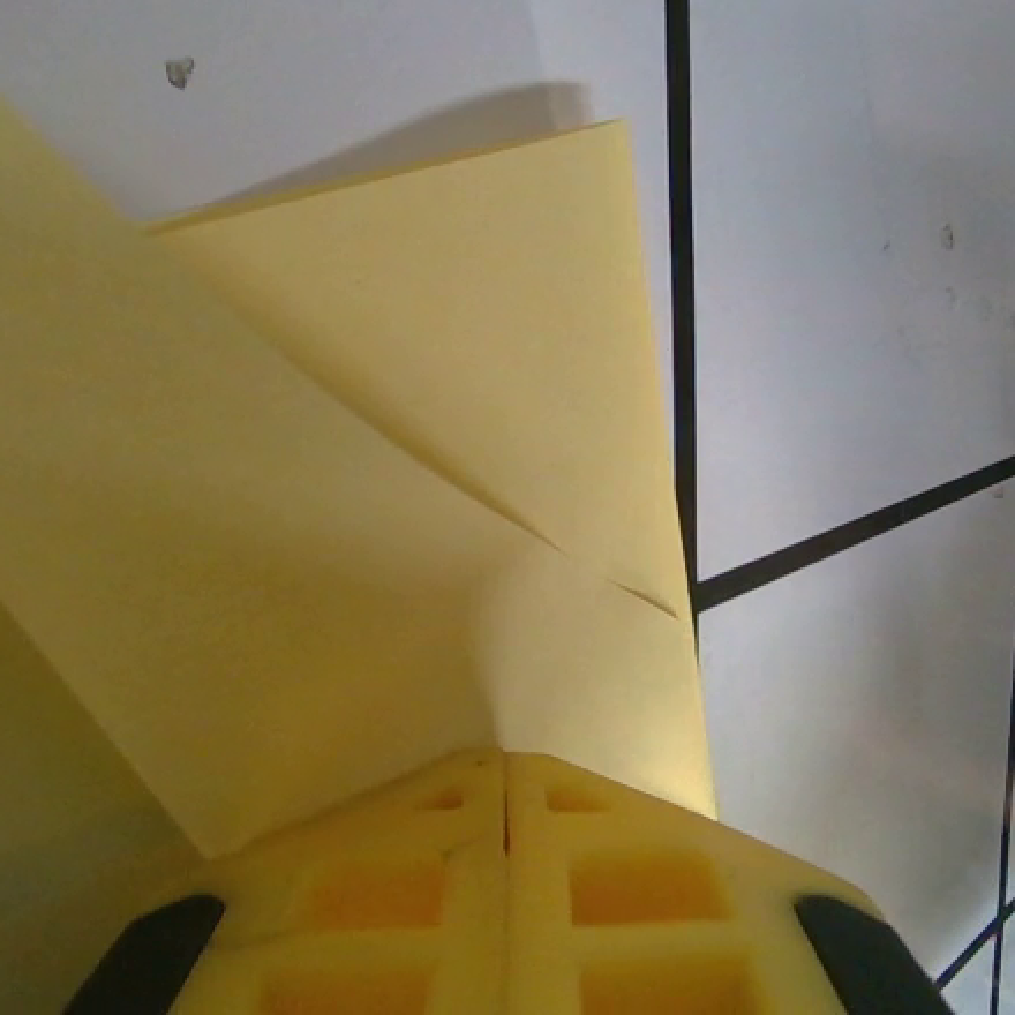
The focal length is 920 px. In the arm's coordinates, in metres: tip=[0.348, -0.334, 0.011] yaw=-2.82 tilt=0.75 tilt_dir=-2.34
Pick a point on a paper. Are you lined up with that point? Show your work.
Paper: pixel (287, 617)
Where the gripper would land if lowered straight down: (485, 794)
Gap right in the picture ≈ -0.022 m
Gap up in the picture ≈ 0.023 m
Picture right, in the arm's axes = (cos(yaw), sin(yaw)) = (cos(-2.82), sin(-2.82)) = (-0.949, -0.316)
Picture up, in the arm's axes = (-sin(yaw), cos(yaw)) = (0.316, -0.949)
Move = gap right × picture right + gap up × picture up = -0.022 × (-0.949, -0.316) + 0.023 × (0.316, -0.949) = (0.028, -0.015) m
Target = tip + move = (0.348, -0.334) + (0.028, -0.015) = (0.376, -0.349) m
Length of the move = √(0.028² + (-0.015)²) = 0.032 m
Lined up (within 0.02 m)? 0.032 ≥ 0.02, so no
